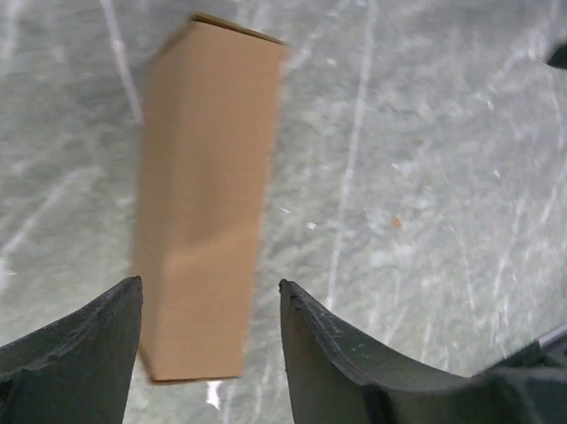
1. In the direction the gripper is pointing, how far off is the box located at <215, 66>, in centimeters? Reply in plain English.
11.0 cm.
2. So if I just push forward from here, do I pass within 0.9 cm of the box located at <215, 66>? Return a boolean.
False
